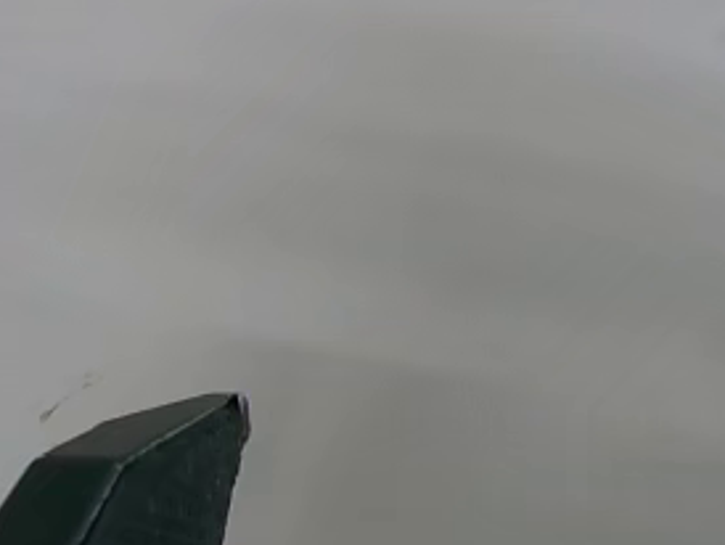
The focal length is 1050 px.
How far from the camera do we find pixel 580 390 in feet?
0.464

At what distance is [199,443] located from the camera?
0.300 feet

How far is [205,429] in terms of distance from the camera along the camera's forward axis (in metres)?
0.092

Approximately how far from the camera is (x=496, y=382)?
0.467 feet
